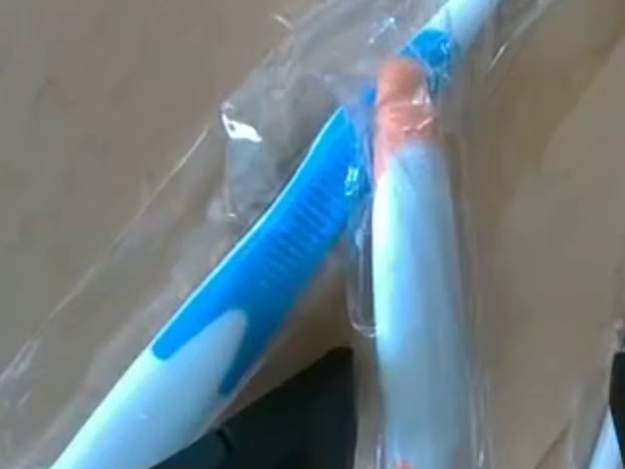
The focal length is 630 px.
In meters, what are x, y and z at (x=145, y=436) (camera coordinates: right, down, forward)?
(-0.022, 0.028, 0.089)

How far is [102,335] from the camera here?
4.24 inches

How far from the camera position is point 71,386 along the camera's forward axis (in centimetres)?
10.8

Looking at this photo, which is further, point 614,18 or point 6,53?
point 614,18

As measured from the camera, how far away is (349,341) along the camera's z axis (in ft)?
0.35

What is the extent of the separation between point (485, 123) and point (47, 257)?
75mm

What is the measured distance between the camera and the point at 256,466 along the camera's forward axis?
0.07m

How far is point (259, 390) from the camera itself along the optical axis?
0.10 m

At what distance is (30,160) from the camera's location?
0.10 m

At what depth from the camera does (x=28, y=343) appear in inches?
4.13

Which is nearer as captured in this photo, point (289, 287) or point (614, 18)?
point (289, 287)

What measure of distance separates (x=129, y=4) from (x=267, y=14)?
2.0cm

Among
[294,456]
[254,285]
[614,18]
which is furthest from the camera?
[614,18]

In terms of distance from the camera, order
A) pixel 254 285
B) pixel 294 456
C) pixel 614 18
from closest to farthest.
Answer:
pixel 294 456
pixel 254 285
pixel 614 18

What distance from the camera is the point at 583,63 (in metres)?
0.12

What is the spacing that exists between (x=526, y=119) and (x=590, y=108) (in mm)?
15

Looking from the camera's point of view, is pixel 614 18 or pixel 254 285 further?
pixel 614 18

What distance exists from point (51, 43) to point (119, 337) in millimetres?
45

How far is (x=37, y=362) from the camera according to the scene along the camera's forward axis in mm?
106

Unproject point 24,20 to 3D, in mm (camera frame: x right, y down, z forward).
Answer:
(-38, -29, 95)

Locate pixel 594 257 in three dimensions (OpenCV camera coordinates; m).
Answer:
(0.059, 0.005, 0.124)

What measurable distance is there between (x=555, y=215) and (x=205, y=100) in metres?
0.07

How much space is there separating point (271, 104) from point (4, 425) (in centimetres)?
6.6
